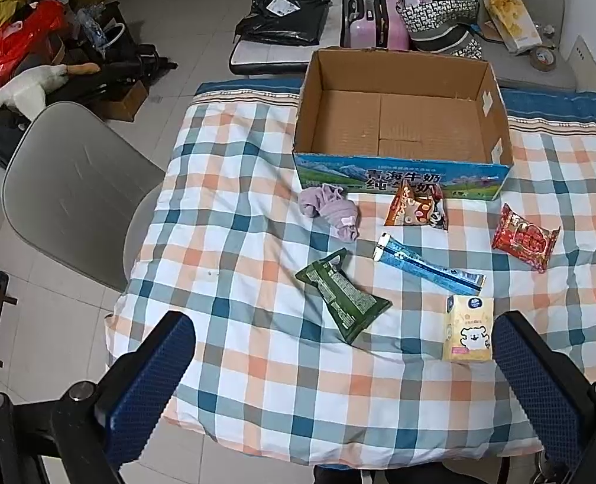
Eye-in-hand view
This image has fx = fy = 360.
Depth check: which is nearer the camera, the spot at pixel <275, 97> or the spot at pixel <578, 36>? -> the spot at pixel <275, 97>
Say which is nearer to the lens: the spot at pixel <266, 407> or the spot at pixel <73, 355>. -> the spot at pixel <266, 407>
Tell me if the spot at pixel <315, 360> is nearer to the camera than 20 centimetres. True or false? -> false
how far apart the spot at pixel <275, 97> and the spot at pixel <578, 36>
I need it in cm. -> 128.2 centimetres
